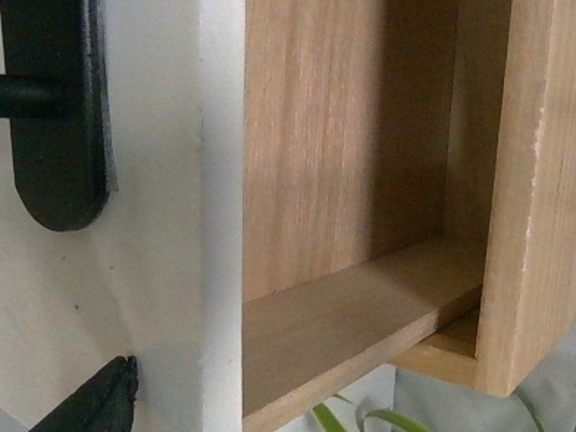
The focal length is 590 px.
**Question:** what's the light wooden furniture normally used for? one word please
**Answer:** storage

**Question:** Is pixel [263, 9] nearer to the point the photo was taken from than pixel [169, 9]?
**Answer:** no

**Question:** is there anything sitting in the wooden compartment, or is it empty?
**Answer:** looks empty

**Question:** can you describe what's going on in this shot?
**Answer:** it's a close-up of a white panel with a black fitting on it, right next to a piece of light wooden furniture with an open compartment. some thin green leaves poke in at the bottom, and a dark textured piece, probably part of the gripper, shows in the lower left corner.

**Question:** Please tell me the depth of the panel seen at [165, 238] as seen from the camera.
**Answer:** 9.1 centimeters

